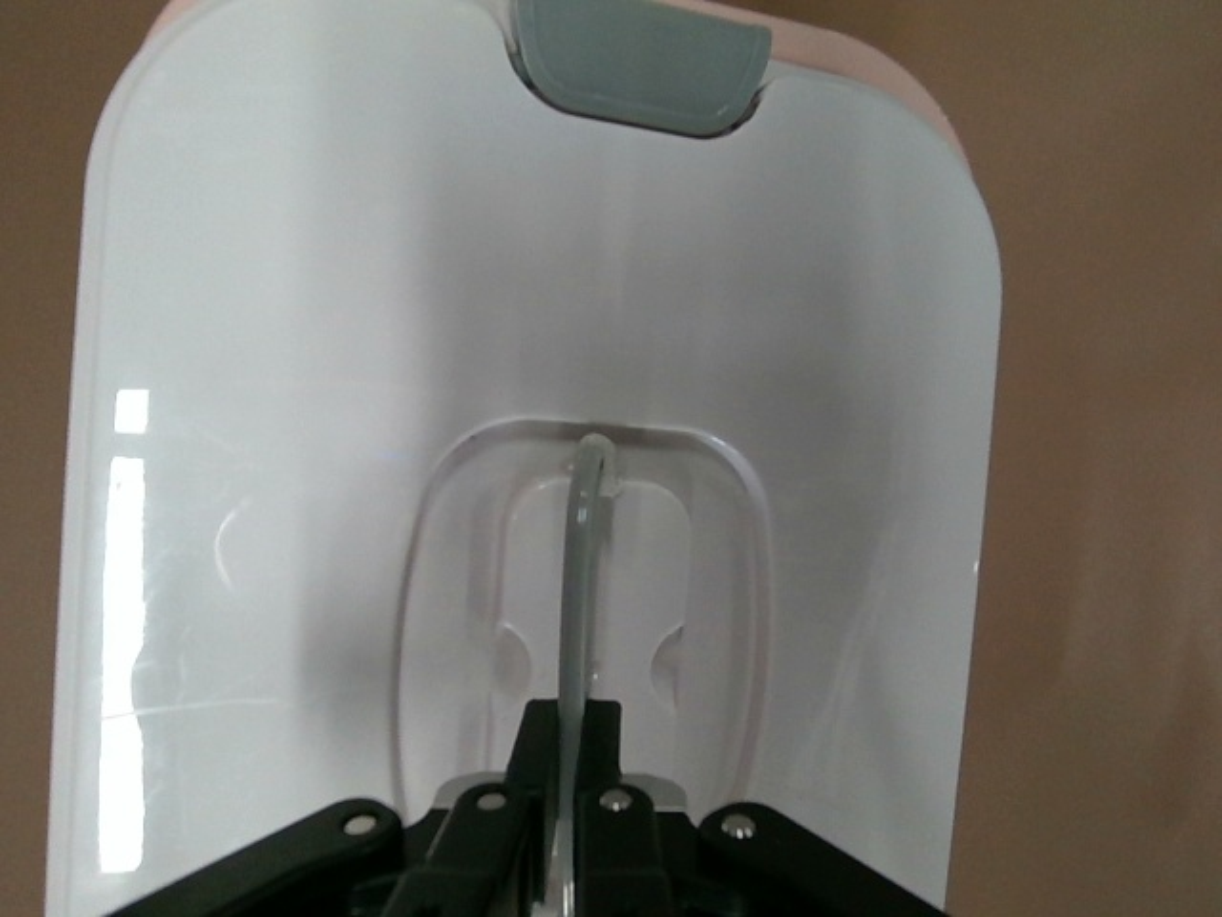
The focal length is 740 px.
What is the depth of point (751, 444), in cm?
20.9
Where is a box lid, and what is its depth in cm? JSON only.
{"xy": [287, 381], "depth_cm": 18.1}
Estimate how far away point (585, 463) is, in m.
0.192
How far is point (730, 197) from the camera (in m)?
0.200
